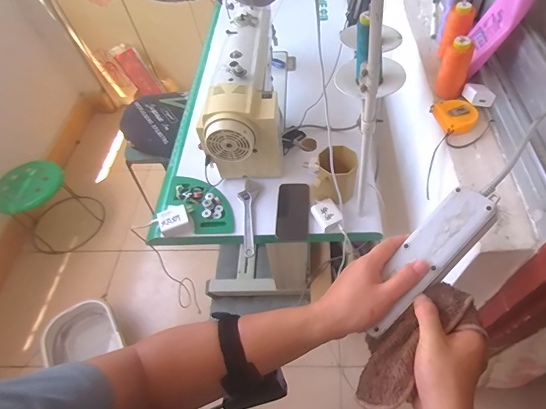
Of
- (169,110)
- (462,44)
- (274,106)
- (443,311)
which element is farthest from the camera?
(169,110)

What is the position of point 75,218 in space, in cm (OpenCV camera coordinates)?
(-95.8, 7.0, 185.1)

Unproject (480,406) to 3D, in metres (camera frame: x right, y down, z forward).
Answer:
(0.793, 0.772, 1.293)

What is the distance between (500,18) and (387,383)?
2.083ft

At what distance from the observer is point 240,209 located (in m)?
0.812

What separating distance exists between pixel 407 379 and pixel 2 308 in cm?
175.6

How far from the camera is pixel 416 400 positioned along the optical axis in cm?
33.1

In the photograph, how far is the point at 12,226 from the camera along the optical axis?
1761mm

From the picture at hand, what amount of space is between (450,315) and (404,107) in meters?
0.635

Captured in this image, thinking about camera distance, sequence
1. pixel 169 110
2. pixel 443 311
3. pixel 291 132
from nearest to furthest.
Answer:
1. pixel 443 311
2. pixel 291 132
3. pixel 169 110

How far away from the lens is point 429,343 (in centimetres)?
32.7

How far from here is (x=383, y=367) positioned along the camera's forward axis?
1.145 ft

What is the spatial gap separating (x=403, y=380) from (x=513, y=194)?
1.193ft

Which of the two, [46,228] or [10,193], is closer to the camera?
[10,193]

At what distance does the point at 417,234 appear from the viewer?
1.291 feet

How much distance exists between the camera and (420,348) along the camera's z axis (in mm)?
333

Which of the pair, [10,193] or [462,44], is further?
[10,193]

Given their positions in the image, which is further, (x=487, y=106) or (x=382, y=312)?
(x=487, y=106)

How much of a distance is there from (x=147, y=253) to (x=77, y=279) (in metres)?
0.307

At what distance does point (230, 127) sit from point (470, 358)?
0.551m

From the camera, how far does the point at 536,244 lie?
473 mm

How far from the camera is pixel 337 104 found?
1.017 metres

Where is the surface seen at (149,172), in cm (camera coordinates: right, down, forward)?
(-64.1, -17.2, 194.4)
